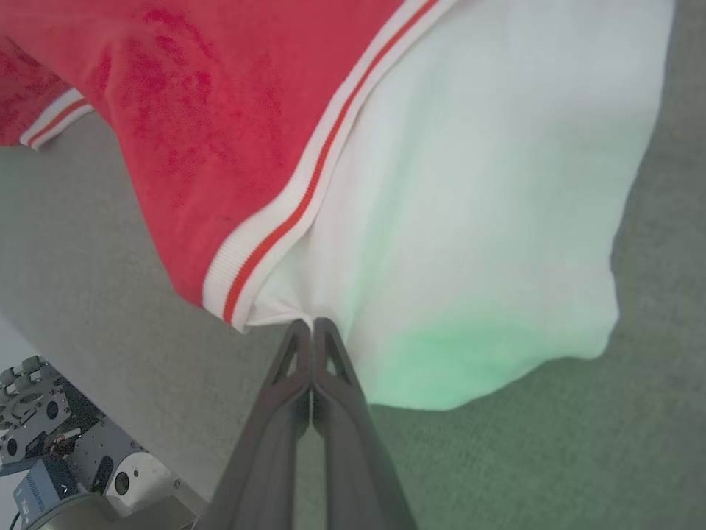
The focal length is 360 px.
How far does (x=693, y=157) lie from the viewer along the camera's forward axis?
13.1 centimetres

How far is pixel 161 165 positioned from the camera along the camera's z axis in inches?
5.88

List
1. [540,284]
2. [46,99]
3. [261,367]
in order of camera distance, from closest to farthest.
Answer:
1. [540,284]
2. [261,367]
3. [46,99]

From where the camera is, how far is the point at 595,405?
0.406ft

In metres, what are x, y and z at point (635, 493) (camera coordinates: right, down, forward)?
(0.090, 0.072, 0.116)

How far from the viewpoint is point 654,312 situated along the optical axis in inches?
4.90

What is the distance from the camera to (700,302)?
0.122 meters

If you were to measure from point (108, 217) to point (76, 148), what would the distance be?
0.202 ft

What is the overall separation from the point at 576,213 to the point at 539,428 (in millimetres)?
72

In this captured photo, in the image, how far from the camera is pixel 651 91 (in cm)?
12.4

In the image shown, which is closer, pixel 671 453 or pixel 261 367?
pixel 671 453

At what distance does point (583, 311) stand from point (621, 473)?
0.186 ft

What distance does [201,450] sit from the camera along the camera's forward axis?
0.530 ft

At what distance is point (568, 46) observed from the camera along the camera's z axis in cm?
12.5

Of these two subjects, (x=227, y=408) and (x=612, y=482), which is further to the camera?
(x=227, y=408)

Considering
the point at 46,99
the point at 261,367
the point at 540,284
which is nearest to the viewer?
the point at 540,284

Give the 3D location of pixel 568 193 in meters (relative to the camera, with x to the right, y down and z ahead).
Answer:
(0.061, -0.020, 0.113)

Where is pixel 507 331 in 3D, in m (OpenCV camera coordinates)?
(0.045, 0.020, 0.111)

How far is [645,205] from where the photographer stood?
13.1 cm

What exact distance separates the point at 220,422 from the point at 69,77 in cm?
18.7

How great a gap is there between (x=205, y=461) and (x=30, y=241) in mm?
203

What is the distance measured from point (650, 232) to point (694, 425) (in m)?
0.062

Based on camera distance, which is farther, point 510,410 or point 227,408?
point 227,408
